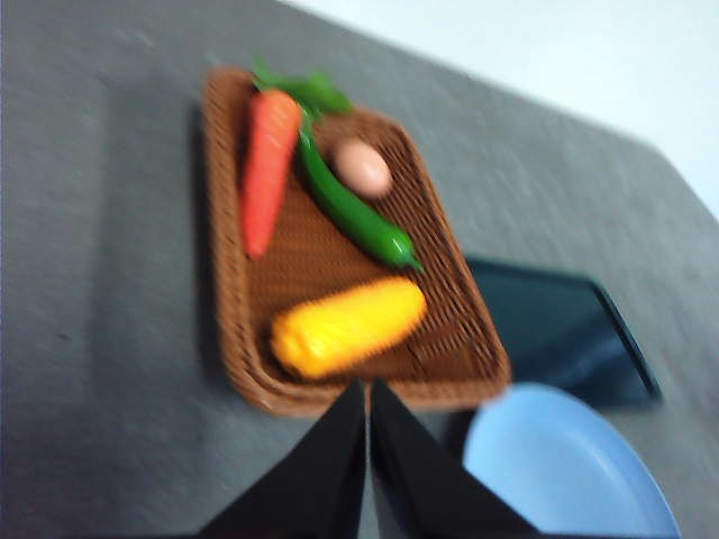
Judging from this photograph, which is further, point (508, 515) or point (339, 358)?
point (339, 358)

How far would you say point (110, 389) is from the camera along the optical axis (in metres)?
0.28

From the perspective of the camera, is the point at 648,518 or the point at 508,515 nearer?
the point at 508,515

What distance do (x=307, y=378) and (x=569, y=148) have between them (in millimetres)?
707

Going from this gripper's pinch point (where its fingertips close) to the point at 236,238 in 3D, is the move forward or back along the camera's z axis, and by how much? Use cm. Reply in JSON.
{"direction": "forward", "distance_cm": 18.1}

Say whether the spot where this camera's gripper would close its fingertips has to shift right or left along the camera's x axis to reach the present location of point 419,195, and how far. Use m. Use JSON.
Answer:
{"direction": "right", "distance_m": 0.045}

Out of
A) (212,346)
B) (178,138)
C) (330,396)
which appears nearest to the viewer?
(330,396)

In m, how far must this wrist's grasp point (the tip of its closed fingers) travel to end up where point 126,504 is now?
0.20

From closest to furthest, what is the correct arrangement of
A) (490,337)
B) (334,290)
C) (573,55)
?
1. (490,337)
2. (334,290)
3. (573,55)

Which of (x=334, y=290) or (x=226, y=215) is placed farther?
(x=334, y=290)

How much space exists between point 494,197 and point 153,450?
483 mm

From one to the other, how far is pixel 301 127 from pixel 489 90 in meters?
0.53

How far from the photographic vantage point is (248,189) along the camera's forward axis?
374 mm

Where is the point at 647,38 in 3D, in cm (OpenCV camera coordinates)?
(47.8, -39.6, 87.5)

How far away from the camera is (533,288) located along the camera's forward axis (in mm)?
541

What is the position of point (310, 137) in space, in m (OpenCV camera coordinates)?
(-0.049, -0.113, 0.435)

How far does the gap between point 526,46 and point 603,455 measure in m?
0.66

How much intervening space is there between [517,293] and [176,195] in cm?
33.4

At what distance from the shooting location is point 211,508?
0.27 m

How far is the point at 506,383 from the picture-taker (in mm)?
342

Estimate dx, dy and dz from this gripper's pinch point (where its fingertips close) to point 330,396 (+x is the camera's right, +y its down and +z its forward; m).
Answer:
(-0.020, 0.037, 0.145)

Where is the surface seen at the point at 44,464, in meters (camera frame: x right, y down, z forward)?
(-0.156, 0.094, 0.247)

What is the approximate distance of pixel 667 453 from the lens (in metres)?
0.49

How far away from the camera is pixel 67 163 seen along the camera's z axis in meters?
0.36

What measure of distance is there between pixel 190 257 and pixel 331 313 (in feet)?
0.40

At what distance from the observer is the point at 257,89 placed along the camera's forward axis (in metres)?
0.42

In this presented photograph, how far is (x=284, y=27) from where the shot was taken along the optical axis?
0.64 metres
